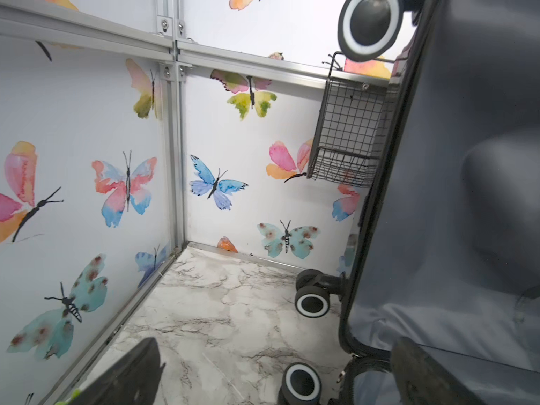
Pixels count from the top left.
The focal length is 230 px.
How wide is the white-rimmed wheel located at [311, 297] where the fingers would close on it (centimetres)? No need to be exact. About 5cm, judging by the image.
